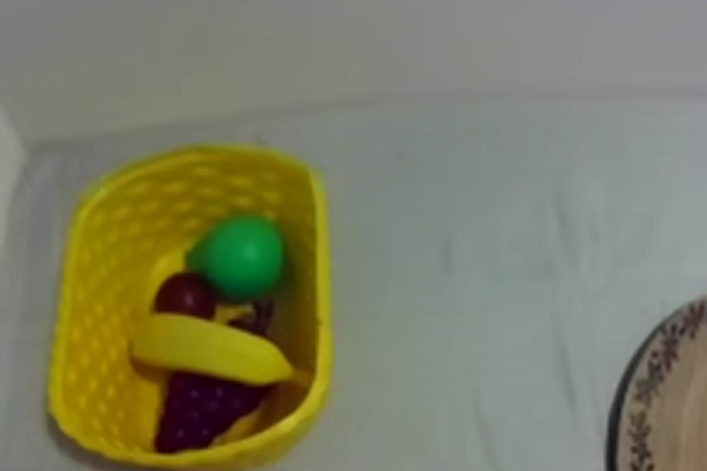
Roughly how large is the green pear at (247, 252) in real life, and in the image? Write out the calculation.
Physical span ≈ 7.1 cm
Edge pixels: (215, 289), (275, 222)
Span in pixels = √((275 - 215)² + (289 - 222)²) = 90 px
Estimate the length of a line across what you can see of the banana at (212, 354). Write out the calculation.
Physical span ≈ 3.7 cm
Edge pixels: (209, 374), (218, 323)
Span in pixels = √((218 - 209)² + (374 - 323)²) = 52 px
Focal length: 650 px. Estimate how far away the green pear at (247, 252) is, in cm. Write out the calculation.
Depth = focal length · physical span / span in pixels = 650 · 7.1 / 90 = 51.3 cm
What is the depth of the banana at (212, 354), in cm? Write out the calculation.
Depth = focal length · physical span / span in pixels = 650 · 3.7 / 52 = 46.2 cm
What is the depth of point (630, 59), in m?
0.58
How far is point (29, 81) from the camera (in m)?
0.59
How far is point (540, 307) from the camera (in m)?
0.52
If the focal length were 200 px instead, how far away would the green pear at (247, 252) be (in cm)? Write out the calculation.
Depth = focal length · physical span / span in pixels = 200 · 7.1 / 90 = 15.8 cm
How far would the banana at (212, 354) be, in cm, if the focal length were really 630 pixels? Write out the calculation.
Depth = focal length · physical span / span in pixels = 630 · 3.7 / 52 = 44.8 cm
